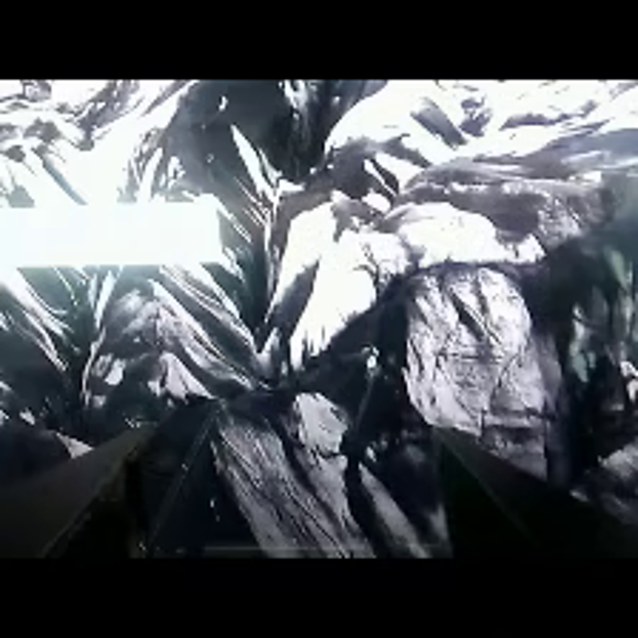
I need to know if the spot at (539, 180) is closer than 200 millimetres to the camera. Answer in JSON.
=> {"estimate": false}
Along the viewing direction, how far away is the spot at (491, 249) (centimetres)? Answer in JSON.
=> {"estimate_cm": 28.1}
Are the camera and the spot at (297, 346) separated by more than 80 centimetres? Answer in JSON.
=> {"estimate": false}
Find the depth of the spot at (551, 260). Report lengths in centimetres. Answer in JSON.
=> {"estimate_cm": 27.9}
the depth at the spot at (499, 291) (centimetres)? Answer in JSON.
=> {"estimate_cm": 28.8}
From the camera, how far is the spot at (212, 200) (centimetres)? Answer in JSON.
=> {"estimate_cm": 29.0}
